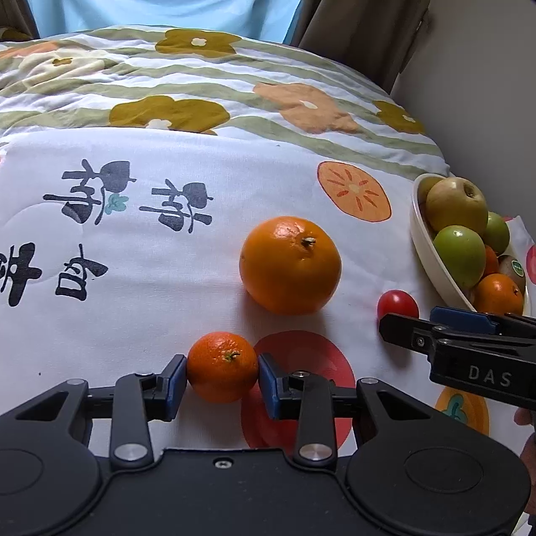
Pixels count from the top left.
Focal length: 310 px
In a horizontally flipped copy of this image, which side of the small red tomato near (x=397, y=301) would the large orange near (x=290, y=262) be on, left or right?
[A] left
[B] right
B
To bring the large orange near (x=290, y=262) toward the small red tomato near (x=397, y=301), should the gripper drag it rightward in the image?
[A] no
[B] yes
B
